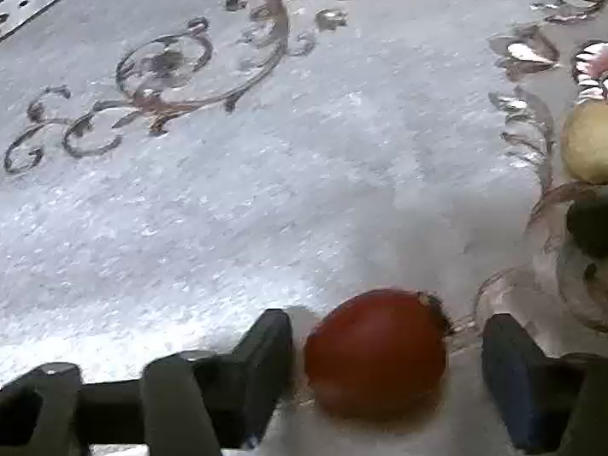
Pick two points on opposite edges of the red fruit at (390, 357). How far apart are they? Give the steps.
True size ≈ 3.3 cm
Edge pixels: (303, 353), (447, 360)
Size in the image = √((447 − 303)² + (360 − 353)²) = 144 px
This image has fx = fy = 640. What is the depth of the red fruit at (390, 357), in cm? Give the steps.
Distance = focal length × true size ÷ size in the image = 640 × 3.3 ÷ 144 = 14.7 cm
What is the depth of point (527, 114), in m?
0.21
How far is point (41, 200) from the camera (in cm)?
19.1
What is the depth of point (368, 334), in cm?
13.7
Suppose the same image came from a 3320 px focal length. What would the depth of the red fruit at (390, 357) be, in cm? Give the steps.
Distance = focal length × true size ÷ size in the image = 3320 × 3.3 ÷ 144 = 76.1 cm
